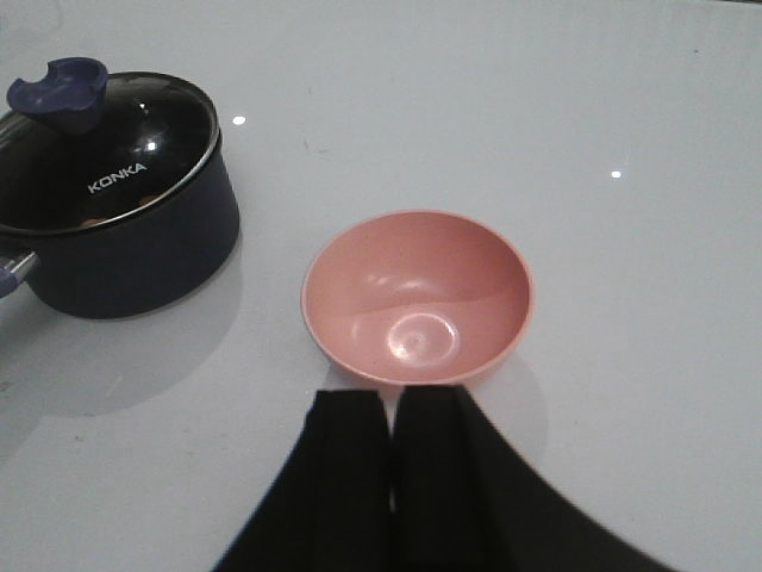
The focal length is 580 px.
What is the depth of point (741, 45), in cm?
62.4
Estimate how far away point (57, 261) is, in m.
0.367
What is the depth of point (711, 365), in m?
0.365
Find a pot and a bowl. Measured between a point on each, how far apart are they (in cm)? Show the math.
Pot: pixel (120, 209), depth ≈ 37.7 cm
Bowl: pixel (417, 297), depth ≈ 40.6 cm
Offset in the image plane ≈ 20.1 cm
Depth offset = 40.6 − 37.7 = 2.9 cm
Distance = √(offset in the image plane² + depth offset²) = √(20.1² + 2.9²) = 20.3 cm
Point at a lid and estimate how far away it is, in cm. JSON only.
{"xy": [99, 145], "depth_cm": 40.8}
